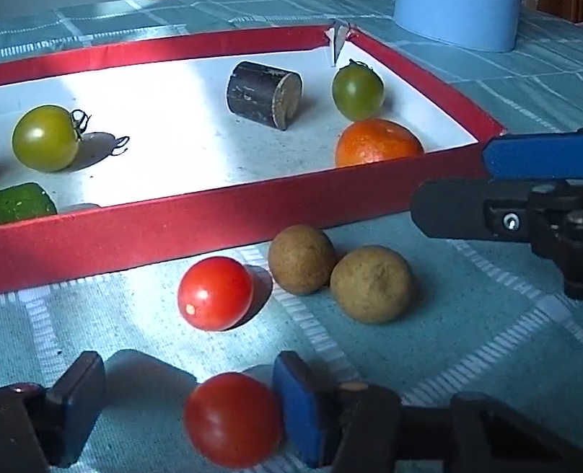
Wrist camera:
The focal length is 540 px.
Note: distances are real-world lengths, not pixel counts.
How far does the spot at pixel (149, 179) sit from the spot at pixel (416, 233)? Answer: 13.1 cm
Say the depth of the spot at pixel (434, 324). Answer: 19.8 cm
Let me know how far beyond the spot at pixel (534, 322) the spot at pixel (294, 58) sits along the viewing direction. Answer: 18.6 cm
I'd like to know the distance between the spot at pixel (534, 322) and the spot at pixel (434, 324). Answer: 4.4 cm
